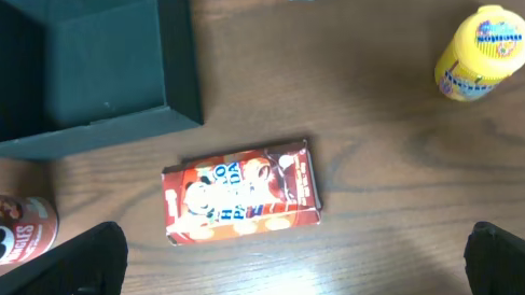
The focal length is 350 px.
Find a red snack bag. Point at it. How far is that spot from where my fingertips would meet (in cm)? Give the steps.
Where the fingertips would meet: at (293, 250), depth ≈ 9.5 cm
Red snack bag: at (238, 194), depth ≈ 31.8 cm
Ahead = object depth - fingertip depth = 31.8 - 9.5 = 22.3 cm
Right of the fingertips ≈ -5.0 cm
Down from the fingertips ≈ 3.1 cm
Straight-line distance = √(ahead² + right² + down²) = √(22.3² + (-5.0)² + 3.1²) = 23.1 cm
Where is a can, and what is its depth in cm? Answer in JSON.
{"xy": [487, 52], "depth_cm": 27.1}
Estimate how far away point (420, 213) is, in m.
0.335
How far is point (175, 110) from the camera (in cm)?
32.1
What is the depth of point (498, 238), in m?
0.084
